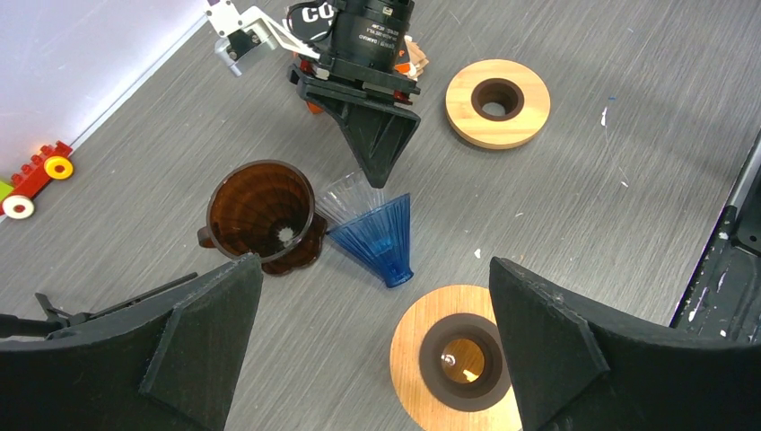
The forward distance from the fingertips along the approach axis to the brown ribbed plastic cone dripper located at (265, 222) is 19.1 centimetres.
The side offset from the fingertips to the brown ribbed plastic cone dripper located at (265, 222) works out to 12.5 centimetres left.
